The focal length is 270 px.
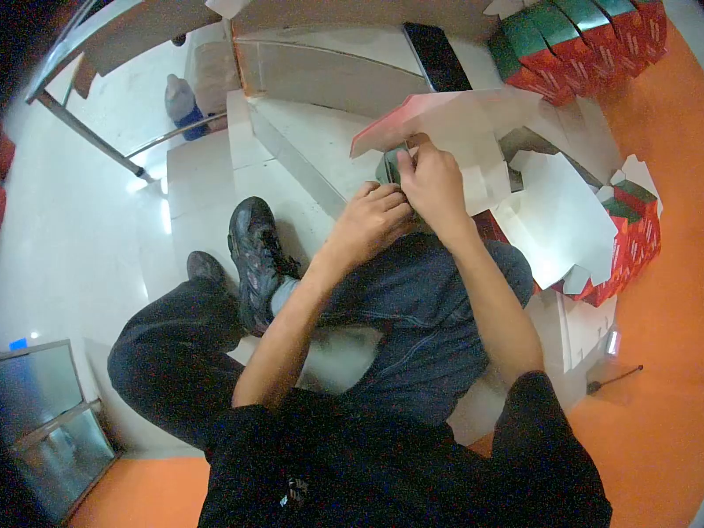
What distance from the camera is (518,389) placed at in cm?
26.4

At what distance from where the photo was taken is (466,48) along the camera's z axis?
1.140 ft

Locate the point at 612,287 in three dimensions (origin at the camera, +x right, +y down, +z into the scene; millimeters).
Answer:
(582, 51, 390)

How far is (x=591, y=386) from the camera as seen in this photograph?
52.2cm

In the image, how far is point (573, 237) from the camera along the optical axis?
0.37m

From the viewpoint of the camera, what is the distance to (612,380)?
490mm

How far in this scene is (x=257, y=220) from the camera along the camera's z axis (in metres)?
0.47

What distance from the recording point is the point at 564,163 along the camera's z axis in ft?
1.07

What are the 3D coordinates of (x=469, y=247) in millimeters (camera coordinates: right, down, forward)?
(129, -18, 277)

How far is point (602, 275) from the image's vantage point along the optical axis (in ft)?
1.07

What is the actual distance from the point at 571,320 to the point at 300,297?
2.190 ft

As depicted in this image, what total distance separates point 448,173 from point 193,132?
1098mm

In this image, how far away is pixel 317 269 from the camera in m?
0.34

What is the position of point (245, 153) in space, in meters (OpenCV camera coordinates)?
(-0.254, -0.256, 0.557)
